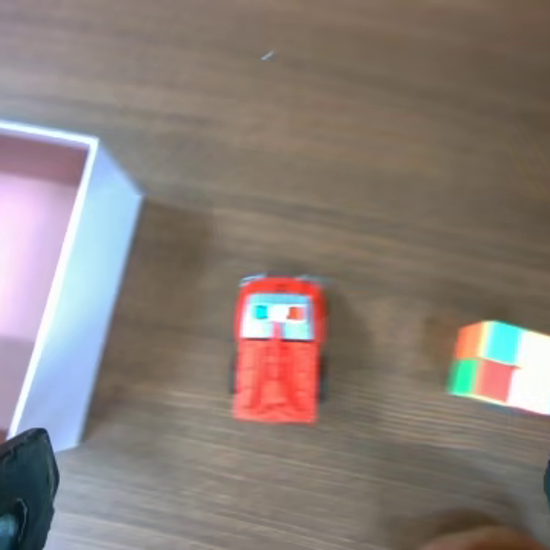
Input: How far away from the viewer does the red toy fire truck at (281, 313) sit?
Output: 29.7 cm
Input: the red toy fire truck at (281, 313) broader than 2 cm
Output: Yes
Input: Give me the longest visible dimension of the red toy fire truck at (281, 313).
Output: 8.9 cm
